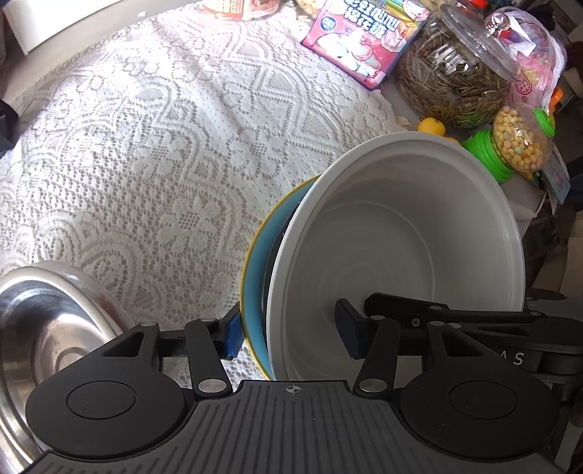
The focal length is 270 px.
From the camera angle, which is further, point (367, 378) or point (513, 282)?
point (513, 282)

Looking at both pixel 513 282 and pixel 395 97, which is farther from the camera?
pixel 395 97

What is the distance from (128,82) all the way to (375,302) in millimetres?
340

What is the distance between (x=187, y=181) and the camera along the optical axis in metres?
0.23

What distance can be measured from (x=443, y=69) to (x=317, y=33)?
16.8 centimetres

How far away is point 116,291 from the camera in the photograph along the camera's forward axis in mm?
195

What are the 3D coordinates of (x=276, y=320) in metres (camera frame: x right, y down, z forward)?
(-0.005, 0.027, 0.088)

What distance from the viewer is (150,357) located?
0.07m

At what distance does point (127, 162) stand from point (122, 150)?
17mm

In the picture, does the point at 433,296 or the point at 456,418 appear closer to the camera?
the point at 456,418

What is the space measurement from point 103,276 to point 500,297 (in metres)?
0.29

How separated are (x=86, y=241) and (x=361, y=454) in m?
0.26

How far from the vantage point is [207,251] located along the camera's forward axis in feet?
0.72

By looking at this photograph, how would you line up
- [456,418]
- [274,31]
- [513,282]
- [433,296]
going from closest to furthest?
[456,418] → [513,282] → [433,296] → [274,31]

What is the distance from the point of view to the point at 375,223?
15.0 centimetres

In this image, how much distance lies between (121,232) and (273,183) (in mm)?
146

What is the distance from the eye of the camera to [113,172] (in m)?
0.22

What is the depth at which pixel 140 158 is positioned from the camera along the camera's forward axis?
22.6 cm

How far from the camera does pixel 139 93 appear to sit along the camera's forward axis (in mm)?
240

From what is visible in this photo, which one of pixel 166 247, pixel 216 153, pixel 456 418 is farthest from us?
pixel 216 153

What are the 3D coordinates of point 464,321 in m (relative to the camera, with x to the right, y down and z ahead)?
(0.082, 0.038, 0.106)

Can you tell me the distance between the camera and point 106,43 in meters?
0.25

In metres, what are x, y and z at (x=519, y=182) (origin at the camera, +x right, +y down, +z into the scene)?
(0.389, -0.100, 0.338)
